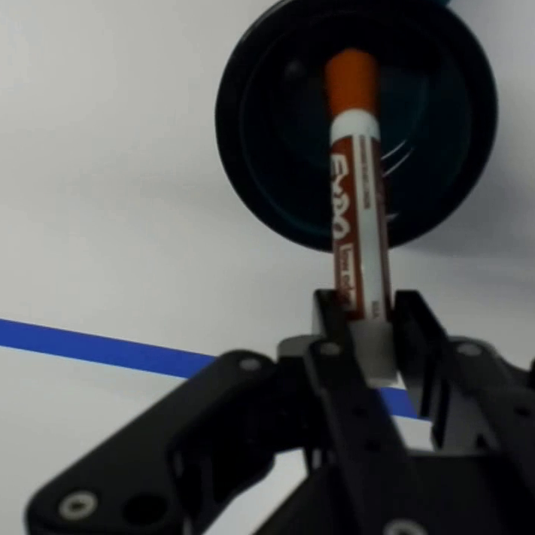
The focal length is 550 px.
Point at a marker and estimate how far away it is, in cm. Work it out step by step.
Pixel: (362, 276)
Opposite edges: (332, 218), (385, 215)
Size in pixels = sqrt((385 - 332)^2 + (218 - 215)^2) = 53 px
True size: about 1.8 cm
Depth = focal length * true size / size in pixels = 550 * 1.8 / 53 = 18.7 cm
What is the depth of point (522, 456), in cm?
8.6
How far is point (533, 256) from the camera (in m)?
0.32
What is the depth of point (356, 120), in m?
0.20
